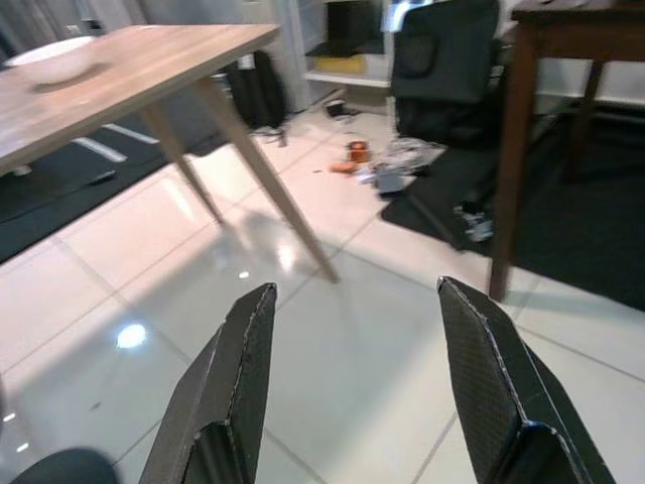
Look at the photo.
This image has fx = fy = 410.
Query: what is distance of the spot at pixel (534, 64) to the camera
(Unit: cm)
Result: Around 65.0 centimeters.
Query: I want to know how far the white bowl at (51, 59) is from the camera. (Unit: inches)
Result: Around 28.4 inches.
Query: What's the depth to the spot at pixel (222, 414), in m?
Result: Around 0.067 meters.
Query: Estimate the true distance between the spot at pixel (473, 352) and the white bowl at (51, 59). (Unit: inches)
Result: Around 35.0 inches.
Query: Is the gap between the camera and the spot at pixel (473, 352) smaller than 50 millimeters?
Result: No.
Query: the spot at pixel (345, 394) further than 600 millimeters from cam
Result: Yes.
